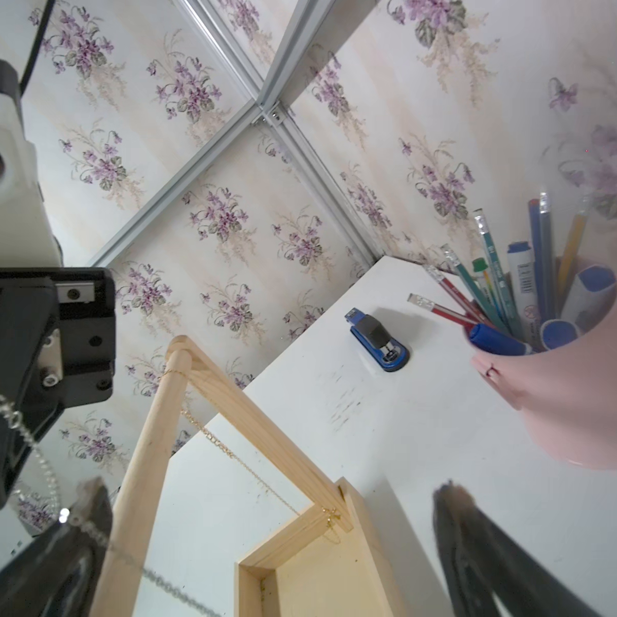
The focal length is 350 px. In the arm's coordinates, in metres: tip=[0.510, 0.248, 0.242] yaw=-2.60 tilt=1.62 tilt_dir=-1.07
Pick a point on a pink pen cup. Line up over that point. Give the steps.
Pink pen cup: at (596, 390)
Spot straight below the gripper: below the picture
Offset right in the picture ≈ 0.129 m
Offset up in the picture ≈ 0.113 m
Picture right, in the arm's axes = (cos(yaw), sin(yaw)) = (cos(-2.60), sin(-2.60)) = (-0.857, -0.516)
Picture up, in the arm's axes = (-sin(yaw), cos(yaw)) = (0.516, -0.857)
Move = offset right · picture right + offset up · picture up = 0.129 · (-0.857, -0.516) + 0.113 · (0.516, -0.857) = (-0.052, -0.163) m
Target = tip + move = (0.510, 0.248) + (-0.052, -0.163) = (0.458, 0.085) m
Length of the move = √((-0.052)² + (-0.163)²) = 0.171 m
Lined up before the move (within 0.02 m)? 0.171 ≥ 0.02, so no
